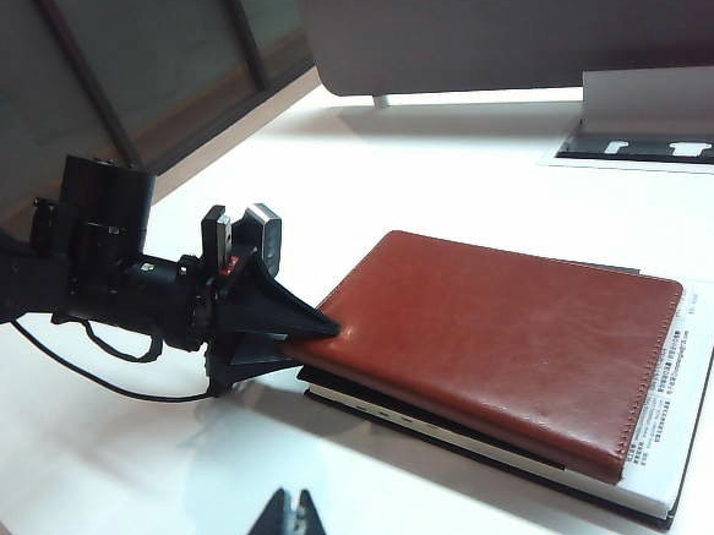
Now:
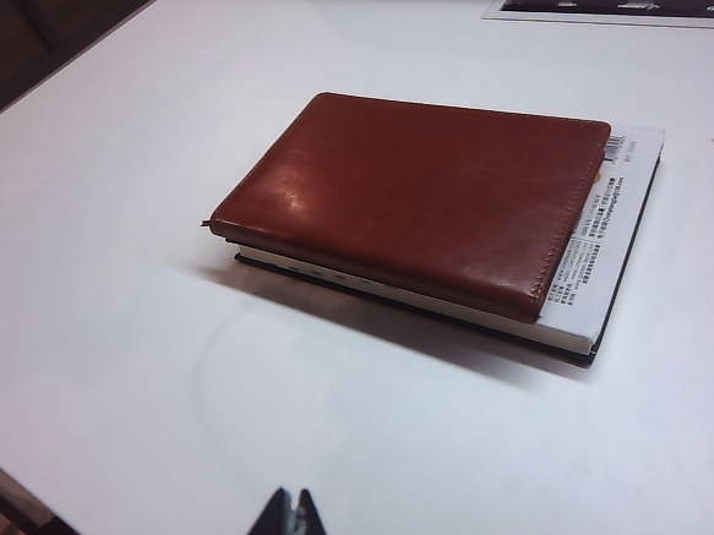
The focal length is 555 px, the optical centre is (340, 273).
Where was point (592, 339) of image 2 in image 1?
[668, 504]
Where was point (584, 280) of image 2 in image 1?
[656, 439]
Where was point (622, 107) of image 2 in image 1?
[682, 254]
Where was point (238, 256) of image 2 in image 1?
[307, 392]
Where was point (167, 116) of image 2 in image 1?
hidden
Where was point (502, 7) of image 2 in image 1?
[556, 155]
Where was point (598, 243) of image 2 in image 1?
[667, 399]
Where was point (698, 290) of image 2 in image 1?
out of view
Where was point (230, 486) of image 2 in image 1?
out of view
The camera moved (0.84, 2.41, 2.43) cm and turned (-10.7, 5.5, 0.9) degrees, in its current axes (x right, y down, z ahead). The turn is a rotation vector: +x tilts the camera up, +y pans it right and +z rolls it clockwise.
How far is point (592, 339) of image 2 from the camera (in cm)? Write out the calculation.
Same point in image 1: (668, 504)
Lens distortion: small
Without the rotation = (668, 504) rotated by (10.7, -5.5, -0.9) degrees = (587, 378)
Parallax in y = 378 − 339 = 39 px
Pixels from centre = 378 − 273 = 105 px
Depth = (focal length × move down − pixels from centre × move ahead) ÷ parallax = (555 × 2.41 − 105 × 2.43) ÷ 39 = (1337.55 − 255.15) ÷ 39 = 1082.4 ÷ 39 = 27.8 cm
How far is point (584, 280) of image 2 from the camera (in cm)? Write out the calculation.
Same point in image 1: (656, 439)
Lens distortion: small
Without the rotation = (656, 439) rotated by (10.7, -5.5, -0.9) degrees = (581, 322)
Parallax in y = 322 − 280 = 42 px
Pixels from centre = 322 − 273 = 49 px
Depth = (focal length × move down − pixels from centre × move ahead) ÷ parallax = (555 × 2.41 − 49 × 2.43) ÷ 42 = (1337.55 − 119.07) ÷ 42 = 1218.48 ÷ 42 = 29.0 cm
